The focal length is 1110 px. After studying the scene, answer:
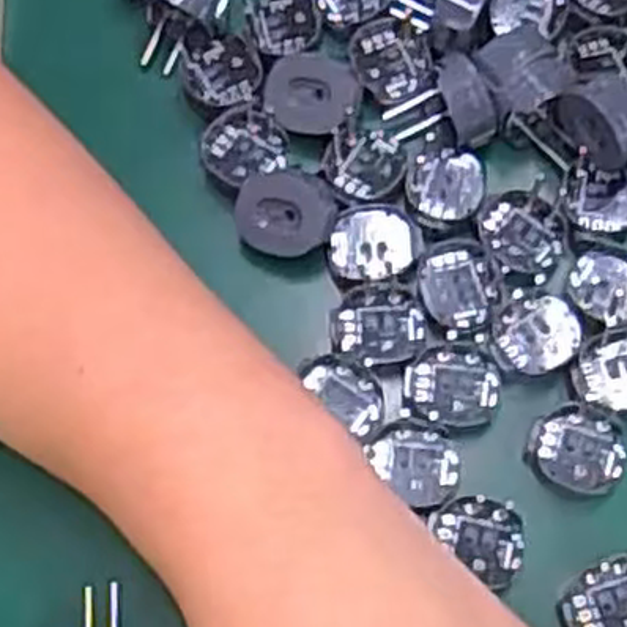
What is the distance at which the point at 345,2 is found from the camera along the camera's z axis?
0.366 meters

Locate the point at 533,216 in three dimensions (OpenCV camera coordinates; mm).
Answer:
(68, -30, 340)

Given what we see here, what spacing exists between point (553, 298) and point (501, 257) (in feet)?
0.067

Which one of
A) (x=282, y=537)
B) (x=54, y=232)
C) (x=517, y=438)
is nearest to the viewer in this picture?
(x=282, y=537)

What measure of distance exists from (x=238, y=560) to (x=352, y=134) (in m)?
0.152

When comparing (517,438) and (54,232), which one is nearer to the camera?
(54,232)

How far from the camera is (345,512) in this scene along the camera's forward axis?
265mm

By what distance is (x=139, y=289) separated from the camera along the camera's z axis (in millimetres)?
287

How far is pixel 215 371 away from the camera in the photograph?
275mm

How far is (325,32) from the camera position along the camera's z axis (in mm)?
365

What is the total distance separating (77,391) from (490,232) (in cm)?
13.7

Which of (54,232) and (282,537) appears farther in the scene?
(54,232)

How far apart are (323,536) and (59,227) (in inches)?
4.16

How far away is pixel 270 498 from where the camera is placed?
0.854 feet

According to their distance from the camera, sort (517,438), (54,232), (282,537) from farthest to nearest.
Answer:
(517,438) → (54,232) → (282,537)

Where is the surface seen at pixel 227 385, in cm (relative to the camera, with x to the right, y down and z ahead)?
(-2.1, 1.8, 27.4)

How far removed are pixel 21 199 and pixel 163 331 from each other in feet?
0.177

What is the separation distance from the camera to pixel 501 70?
0.343 m

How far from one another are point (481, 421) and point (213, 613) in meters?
0.106

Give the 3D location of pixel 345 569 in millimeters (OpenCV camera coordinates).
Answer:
(8, 59, 259)

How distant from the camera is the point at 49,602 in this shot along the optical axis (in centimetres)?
32.5

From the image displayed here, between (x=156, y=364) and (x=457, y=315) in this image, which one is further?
(x=457, y=315)

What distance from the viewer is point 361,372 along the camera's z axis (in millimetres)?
329
